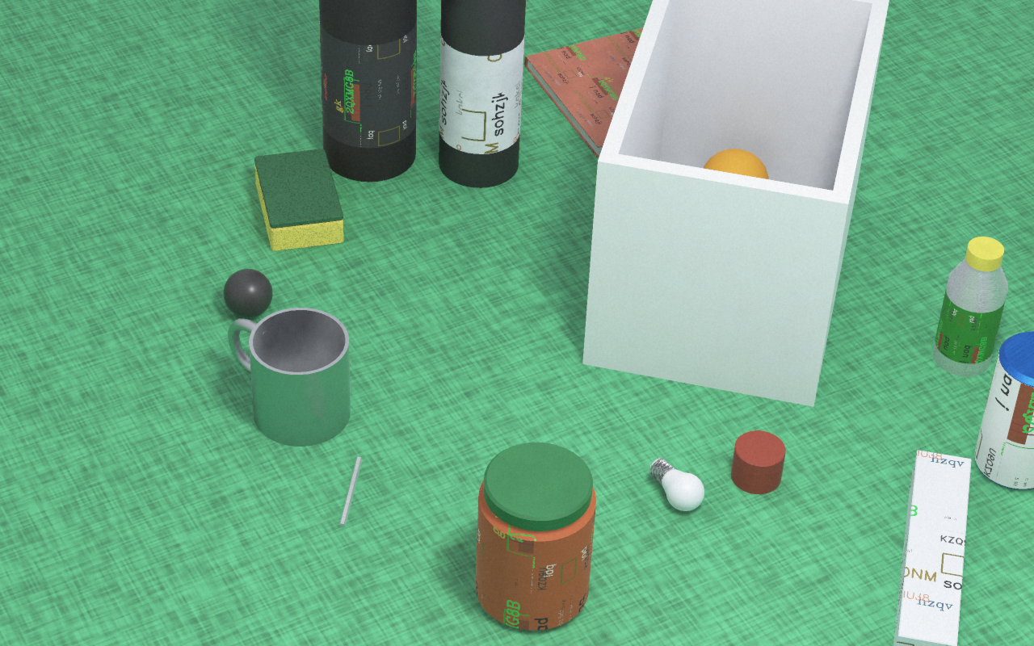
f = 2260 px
the depth at the sponge located at (299,199)?
=> Roughly 204 cm
the depth at the bulb located at (678,485)?
=> Roughly 180 cm
the depth at the cylinder located at (758,462)?
=> Roughly 181 cm
the depth at the jar located at (535,536)?
=> Roughly 164 cm
the depth at the spot at (687,211)?
=> Roughly 180 cm
